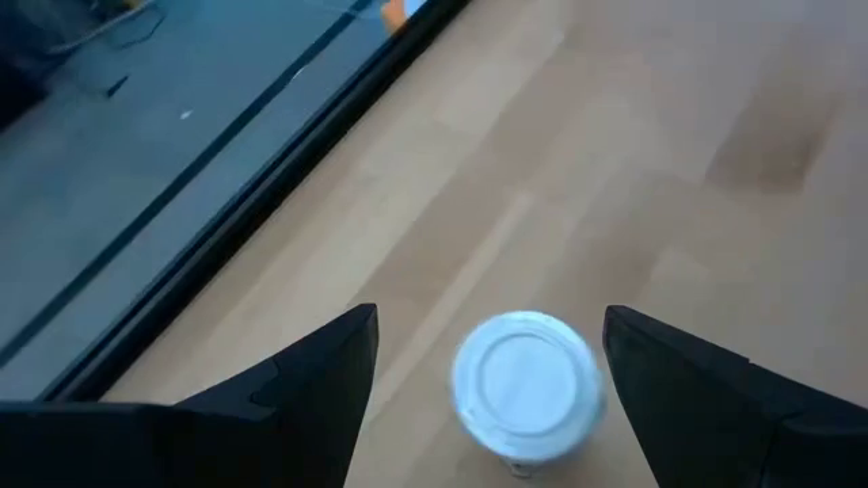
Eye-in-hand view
Along the viewing direction, how far away is the white-capped jar (inches)? Round it. Reply in plain English. Roughly 5in from the viewpoint.
open gripper how much for the white-capped jar (inches)? Round it. Reply in plain English. It measures about 2in.
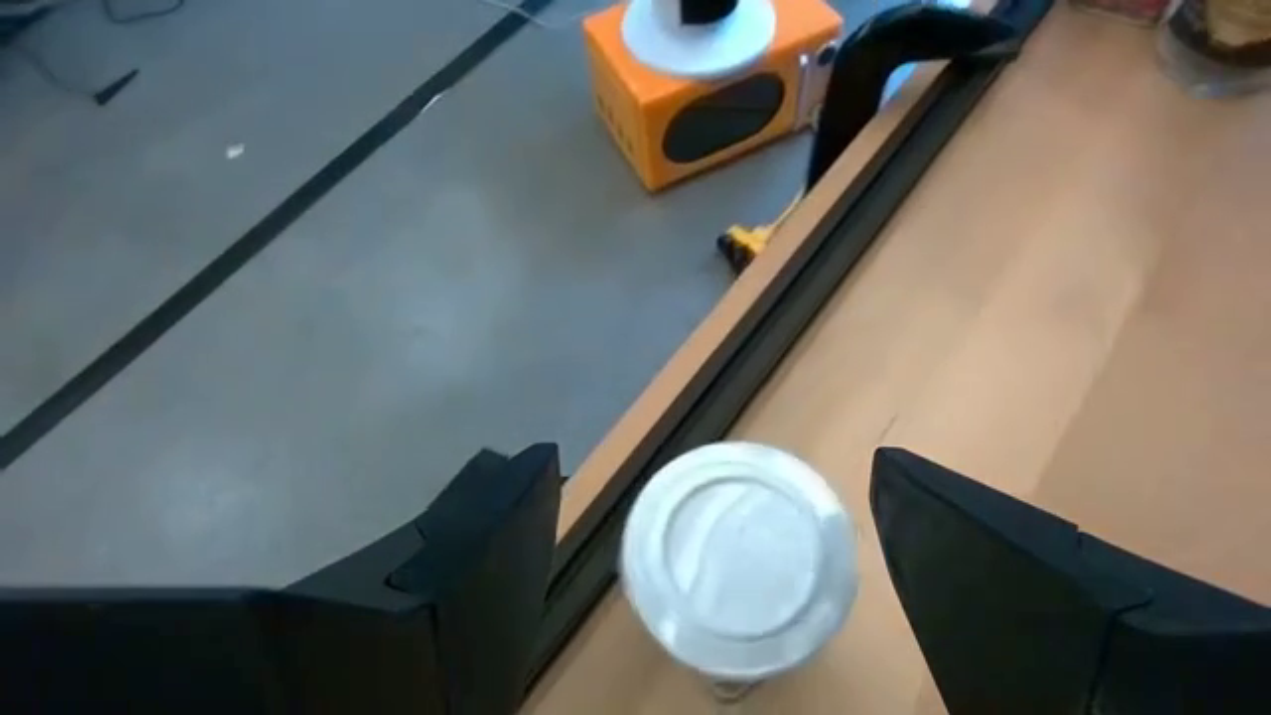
Along the viewing direction, how far away is the white cap (inches)? Round it. Reply in plain English. Roughly 5in from the viewpoint.
